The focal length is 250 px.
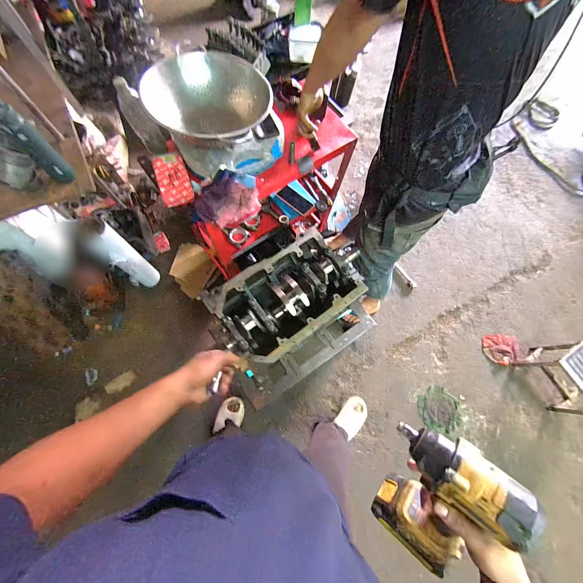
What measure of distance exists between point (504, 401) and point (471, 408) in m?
0.203

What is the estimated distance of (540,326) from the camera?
154.0 centimetres

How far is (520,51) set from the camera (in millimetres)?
419

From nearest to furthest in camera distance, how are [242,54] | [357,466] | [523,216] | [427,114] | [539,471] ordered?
[427,114]
[242,54]
[357,466]
[539,471]
[523,216]

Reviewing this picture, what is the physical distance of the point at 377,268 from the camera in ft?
3.342

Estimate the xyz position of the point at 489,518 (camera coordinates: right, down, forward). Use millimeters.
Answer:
(209, 240, 269)

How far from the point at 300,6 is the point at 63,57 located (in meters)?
1.544

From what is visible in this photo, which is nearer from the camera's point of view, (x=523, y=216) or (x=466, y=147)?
(x=466, y=147)

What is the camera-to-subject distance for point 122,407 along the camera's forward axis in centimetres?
34.8

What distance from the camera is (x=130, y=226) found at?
140.8cm

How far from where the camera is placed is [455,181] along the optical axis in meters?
0.652

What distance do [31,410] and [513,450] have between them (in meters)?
2.346

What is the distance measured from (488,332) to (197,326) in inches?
69.82

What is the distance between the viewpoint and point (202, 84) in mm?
775

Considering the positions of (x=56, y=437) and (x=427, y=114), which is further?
(x=427, y=114)

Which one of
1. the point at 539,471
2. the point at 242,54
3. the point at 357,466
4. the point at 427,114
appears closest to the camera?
the point at 427,114

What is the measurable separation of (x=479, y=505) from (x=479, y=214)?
1.971 m

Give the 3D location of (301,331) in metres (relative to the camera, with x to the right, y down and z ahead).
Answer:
(0.029, 0.122, 0.770)

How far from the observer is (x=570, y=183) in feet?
6.034

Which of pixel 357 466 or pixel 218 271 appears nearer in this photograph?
pixel 357 466

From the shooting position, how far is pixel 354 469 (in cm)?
119.7

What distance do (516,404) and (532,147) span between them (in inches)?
75.81

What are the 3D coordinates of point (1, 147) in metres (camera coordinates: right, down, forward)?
(-0.907, -0.449, 0.795)
